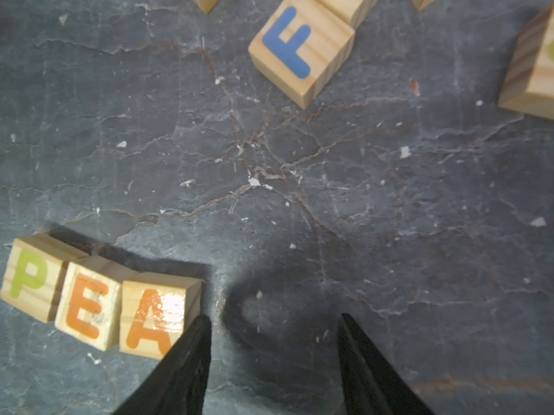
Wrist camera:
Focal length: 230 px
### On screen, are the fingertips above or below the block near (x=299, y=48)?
Below

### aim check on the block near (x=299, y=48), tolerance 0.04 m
No

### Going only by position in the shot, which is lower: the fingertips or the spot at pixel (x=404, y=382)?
The spot at pixel (x=404, y=382)

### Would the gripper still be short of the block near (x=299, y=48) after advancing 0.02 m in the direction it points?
Yes

